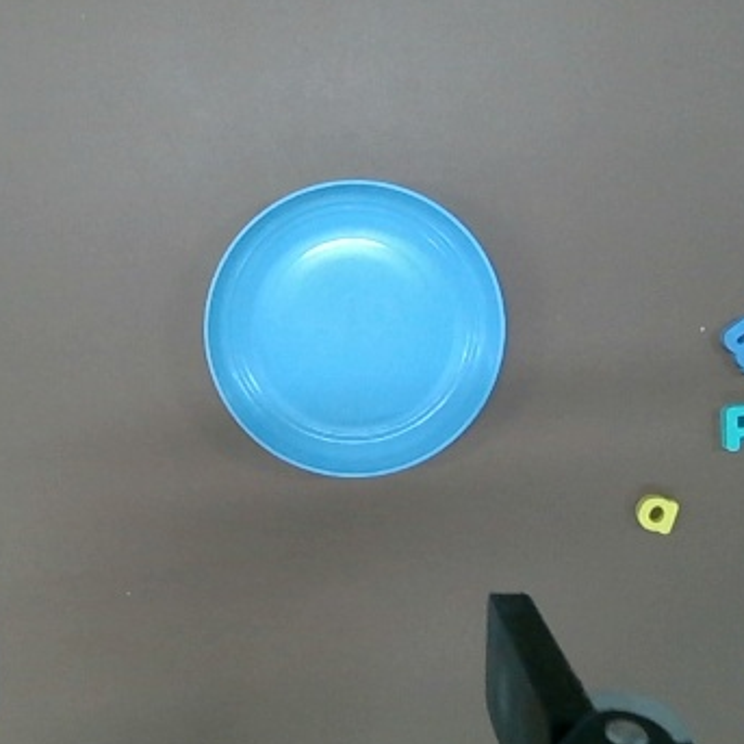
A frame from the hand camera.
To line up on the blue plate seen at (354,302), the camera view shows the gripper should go up.
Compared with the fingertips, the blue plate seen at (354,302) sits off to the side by 5.0 cm to the right.
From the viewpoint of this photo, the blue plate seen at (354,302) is 57.0 cm away.
